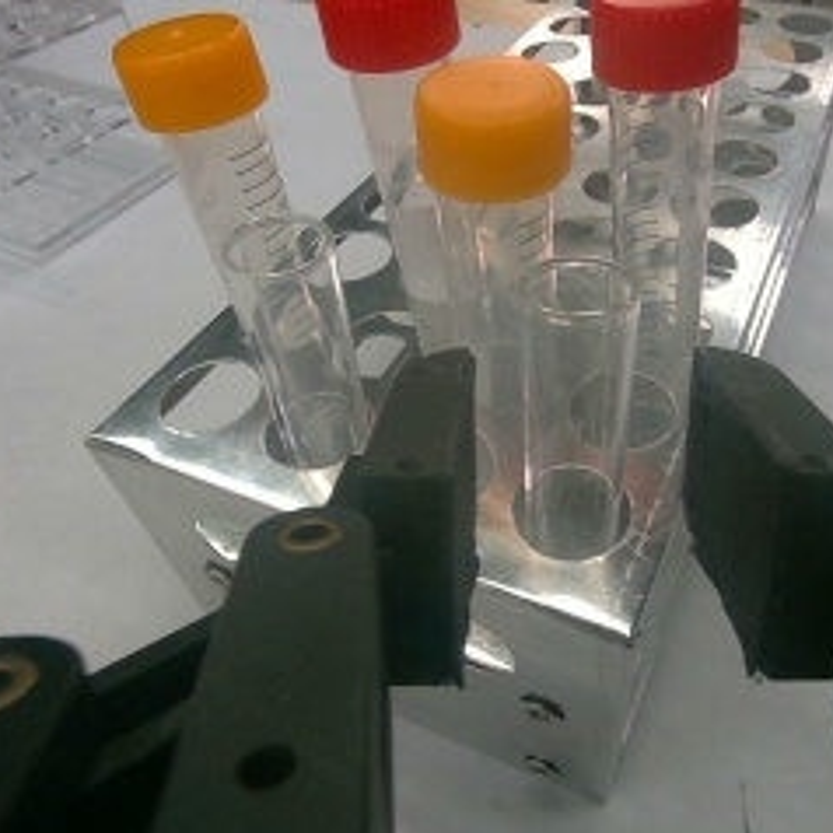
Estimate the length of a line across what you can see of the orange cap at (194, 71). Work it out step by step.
True span ≈ 2.0 cm
Endpoints: (128, 94), (254, 52)
Span in pixels = sqrt((254 - 128)^2 + (94 - 52)^2) = 133 px
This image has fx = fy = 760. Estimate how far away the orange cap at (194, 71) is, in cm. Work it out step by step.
Distance = focal length * true span / span in pixels = 760 * 2.0 / 133 = 11.4 cm
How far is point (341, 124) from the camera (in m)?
0.372
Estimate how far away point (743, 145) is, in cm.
19.5
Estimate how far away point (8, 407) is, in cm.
24.5
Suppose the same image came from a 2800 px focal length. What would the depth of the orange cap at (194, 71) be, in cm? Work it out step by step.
Distance = focal length * true span / span in pixels = 2800 * 2.0 / 133 = 42.1 cm
